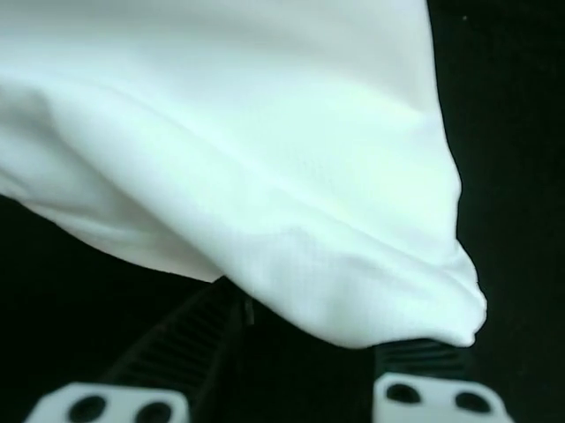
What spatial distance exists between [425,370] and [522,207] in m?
0.066

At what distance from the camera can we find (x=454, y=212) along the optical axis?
0.382 feet

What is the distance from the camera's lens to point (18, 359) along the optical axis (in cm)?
14.9

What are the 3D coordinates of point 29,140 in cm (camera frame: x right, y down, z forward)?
(-6.8, -1.8, 11.0)

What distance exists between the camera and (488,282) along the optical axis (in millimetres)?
130

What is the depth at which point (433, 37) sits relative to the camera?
0.355 ft

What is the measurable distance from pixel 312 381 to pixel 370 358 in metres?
0.060

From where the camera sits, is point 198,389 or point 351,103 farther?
point 351,103

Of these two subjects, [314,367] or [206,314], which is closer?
[206,314]

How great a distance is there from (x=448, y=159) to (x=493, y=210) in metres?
0.024

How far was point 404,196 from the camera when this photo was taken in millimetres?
114

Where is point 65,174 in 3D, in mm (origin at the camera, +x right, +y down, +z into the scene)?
(-59, -9, 112)

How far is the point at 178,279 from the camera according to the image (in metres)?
0.129

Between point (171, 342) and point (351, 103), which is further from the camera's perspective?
point (351, 103)

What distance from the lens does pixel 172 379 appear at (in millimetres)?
83

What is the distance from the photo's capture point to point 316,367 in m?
0.138

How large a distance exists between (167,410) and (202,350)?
0.018 meters
